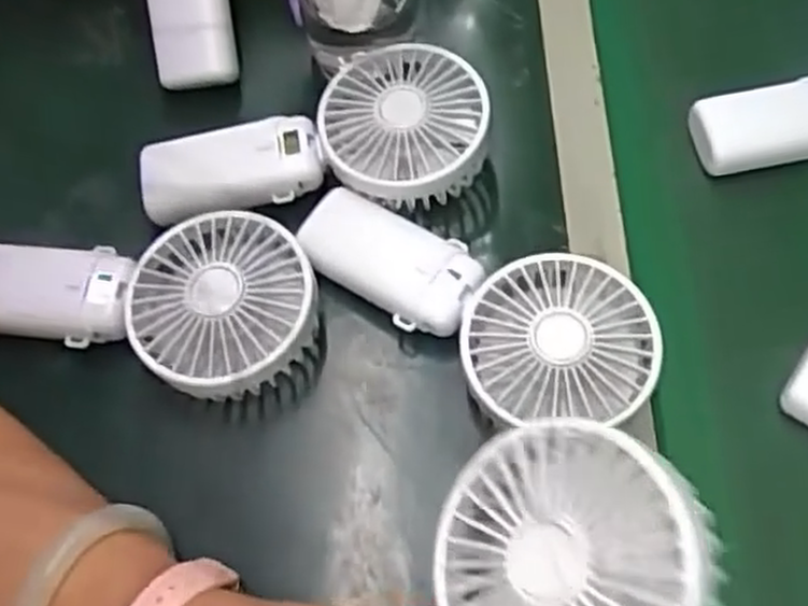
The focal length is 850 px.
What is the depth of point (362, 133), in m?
0.43
